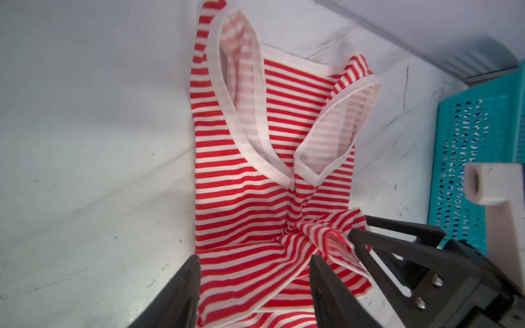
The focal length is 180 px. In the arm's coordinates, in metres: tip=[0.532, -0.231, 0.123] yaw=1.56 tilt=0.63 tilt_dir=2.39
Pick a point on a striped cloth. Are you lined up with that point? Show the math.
Striped cloth: at (281, 110)
Spot straight below the gripper: (213, 217)
Gap right in the image ≈ 0.079 m
Gap up in the image ≈ 0.105 m
Image right, in the arm's axes = (cos(yaw), sin(yaw)) = (cos(1.56), sin(1.56)) = (0.011, 1.000)
Image up, in the arm's axes = (-sin(yaw), cos(yaw)) = (-1.000, 0.011)
Move = gap right * image right + gap up * image up = 0.079 * (0.011, 1.000) + 0.105 * (-1.000, 0.011) = (-0.104, 0.080) m
New position = tip + move = (0.532, -0.231) + (-0.104, 0.080) = (0.428, -0.151) m
Distance to move = sqrt((-0.104)^2 + 0.080^2) = 0.131 m
Lined up (within 0.02 m)? 0.131 >= 0.02, so no
